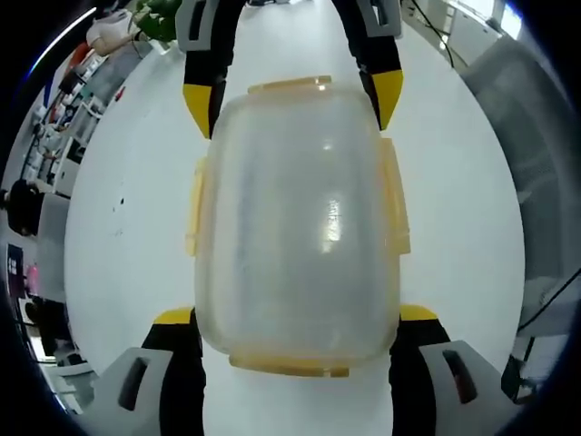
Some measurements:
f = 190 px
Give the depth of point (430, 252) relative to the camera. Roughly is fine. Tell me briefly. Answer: Along the camera's viewing axis, point (430, 252) is 14 cm out.
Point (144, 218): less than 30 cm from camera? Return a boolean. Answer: true
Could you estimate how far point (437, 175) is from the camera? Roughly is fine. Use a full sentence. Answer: The distance from the camera to point (437, 175) comes out to 15 cm.
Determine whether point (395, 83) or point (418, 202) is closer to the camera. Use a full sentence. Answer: Of point (395, 83) and point (418, 202), the camera is closer to point (395, 83).
